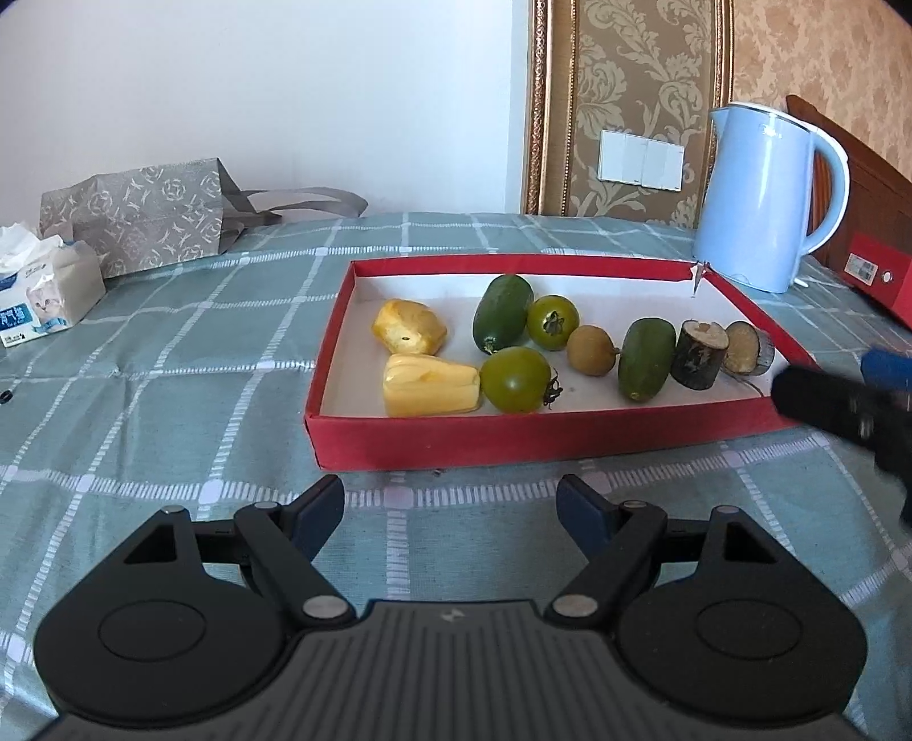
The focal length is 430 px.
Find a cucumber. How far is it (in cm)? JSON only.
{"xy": [499, 325], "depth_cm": 25.0}
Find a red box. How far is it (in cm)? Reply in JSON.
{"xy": [346, 426], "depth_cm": 17.1}
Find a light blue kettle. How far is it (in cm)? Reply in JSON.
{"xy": [752, 232], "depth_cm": 40.3}
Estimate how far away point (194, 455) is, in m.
0.190
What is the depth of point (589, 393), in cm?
24.0
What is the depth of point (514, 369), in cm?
20.7
